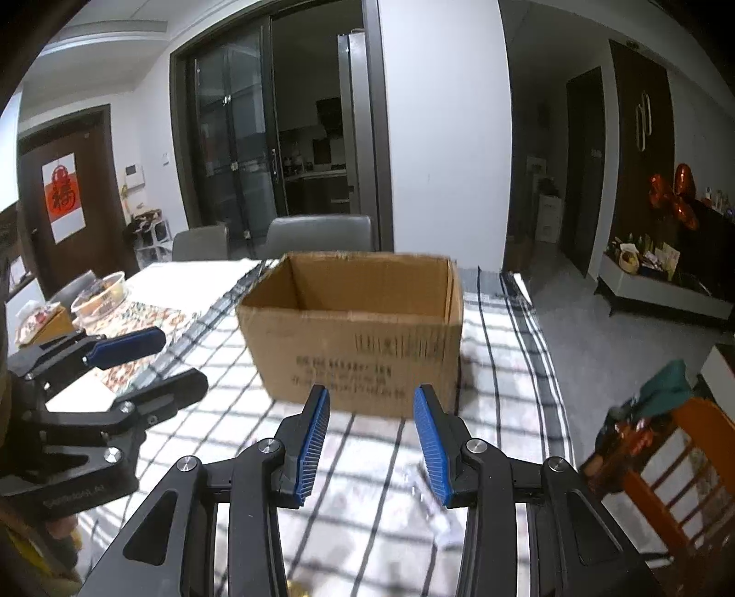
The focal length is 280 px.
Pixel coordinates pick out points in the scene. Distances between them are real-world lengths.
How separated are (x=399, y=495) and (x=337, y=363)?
0.495 ft

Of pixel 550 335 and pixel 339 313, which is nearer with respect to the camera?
pixel 339 313

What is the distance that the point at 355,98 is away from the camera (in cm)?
123.3

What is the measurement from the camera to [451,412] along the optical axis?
1.068ft

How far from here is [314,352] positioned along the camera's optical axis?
280 mm

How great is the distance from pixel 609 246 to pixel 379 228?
6.256 ft

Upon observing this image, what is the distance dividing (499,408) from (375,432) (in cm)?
15.8

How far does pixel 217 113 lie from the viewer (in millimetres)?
1327

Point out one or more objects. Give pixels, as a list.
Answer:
- small box (44, 322)
- clear wrapper (432, 510)
- orange chair (671, 459)

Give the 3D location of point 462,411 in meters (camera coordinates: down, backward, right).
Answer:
(0.118, -0.326, 0.113)

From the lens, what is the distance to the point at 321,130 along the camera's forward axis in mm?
3184

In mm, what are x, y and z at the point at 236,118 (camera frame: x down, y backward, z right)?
(-1274, -1337, -867)

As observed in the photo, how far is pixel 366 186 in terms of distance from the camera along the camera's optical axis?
149.4 cm

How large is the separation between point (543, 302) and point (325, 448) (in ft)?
6.680

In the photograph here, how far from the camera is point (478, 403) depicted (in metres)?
0.332

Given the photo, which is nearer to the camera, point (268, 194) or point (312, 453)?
point (312, 453)

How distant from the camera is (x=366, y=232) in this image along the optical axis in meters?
0.755

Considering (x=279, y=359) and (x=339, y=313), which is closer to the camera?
(x=279, y=359)
